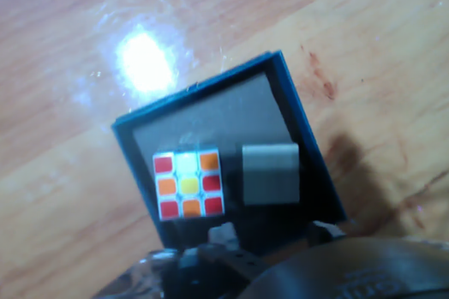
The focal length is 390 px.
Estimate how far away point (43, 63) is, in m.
0.368
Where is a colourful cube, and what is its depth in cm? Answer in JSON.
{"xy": [187, 185], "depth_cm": 32.2}
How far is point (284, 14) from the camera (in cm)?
38.0
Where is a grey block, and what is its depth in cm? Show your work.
Pixel: (272, 174)
Edges: (270, 144), (272, 204)
Size in the image = sqrt((272 - 270)**2 + (204 - 144)**2) = 60 px
Physical size ~ 5.1 cm
Distance from the camera = focal length * physical size / size in the image = 390 * 5.1 / 60 = 33.1 cm
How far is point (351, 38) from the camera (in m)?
0.387
